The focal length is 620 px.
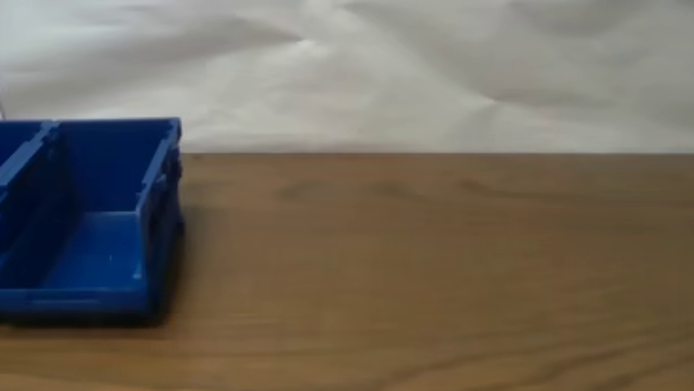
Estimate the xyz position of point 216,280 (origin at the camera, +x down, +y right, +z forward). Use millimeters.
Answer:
(59, -91, 421)

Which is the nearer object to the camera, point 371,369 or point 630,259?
point 371,369

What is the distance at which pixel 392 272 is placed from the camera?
44.1 centimetres

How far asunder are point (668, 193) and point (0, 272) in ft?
1.766

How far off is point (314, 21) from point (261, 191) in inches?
6.31

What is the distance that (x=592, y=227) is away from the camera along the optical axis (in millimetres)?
513

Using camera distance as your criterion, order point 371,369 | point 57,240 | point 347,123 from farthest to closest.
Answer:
point 347,123
point 57,240
point 371,369

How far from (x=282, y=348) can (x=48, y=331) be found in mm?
147

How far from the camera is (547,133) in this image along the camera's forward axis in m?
0.639

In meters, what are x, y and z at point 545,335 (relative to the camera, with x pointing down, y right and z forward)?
(0.086, 0.121, 0.386)

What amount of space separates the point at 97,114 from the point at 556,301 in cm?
44.0

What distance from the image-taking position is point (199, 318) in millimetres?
384

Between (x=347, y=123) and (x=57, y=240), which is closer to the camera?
(x=57, y=240)

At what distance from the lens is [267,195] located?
1.765 ft

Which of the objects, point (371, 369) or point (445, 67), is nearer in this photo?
point (371, 369)

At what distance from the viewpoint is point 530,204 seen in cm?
54.2

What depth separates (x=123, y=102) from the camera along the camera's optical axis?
583 mm

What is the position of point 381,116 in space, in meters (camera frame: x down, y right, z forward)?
(-0.076, 0.031, 0.613)

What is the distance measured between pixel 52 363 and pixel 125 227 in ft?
0.501

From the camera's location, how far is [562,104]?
24.65 inches

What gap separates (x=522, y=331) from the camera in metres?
0.389

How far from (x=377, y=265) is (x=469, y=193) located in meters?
0.148

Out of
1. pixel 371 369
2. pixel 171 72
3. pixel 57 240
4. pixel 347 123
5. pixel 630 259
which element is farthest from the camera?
pixel 347 123
